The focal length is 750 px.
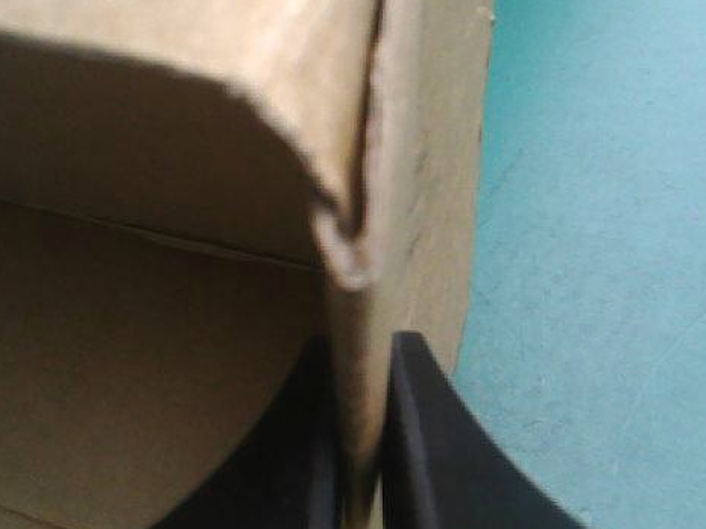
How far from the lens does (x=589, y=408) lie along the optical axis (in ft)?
0.750

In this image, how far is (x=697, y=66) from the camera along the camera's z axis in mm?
289

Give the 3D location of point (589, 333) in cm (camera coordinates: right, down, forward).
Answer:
(7.4, 2.1, 24.0)

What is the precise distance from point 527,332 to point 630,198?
64 mm

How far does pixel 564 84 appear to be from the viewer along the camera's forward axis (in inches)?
11.38

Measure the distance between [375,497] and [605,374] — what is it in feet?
0.473

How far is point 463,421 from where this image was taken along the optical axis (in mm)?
94

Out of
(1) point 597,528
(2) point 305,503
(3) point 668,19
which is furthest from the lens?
(3) point 668,19

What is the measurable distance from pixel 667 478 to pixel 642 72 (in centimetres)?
15.5

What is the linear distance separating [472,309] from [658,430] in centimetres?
6.4

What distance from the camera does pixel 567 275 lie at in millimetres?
250

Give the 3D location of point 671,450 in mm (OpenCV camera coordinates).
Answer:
(91, 53, 221)

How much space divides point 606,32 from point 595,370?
0.147 m

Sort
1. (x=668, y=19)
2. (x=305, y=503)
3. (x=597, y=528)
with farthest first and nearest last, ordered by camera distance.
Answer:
1. (x=668, y=19)
2. (x=597, y=528)
3. (x=305, y=503)

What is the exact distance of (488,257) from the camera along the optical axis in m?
0.255

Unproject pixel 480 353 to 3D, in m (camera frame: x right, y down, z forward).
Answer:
(0.040, 0.028, 0.239)

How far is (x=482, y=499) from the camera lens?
0.078 m

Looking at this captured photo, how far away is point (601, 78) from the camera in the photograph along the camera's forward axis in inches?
11.40

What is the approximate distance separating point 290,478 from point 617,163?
0.222 metres

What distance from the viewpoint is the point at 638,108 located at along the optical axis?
281 mm

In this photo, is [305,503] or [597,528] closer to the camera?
[305,503]
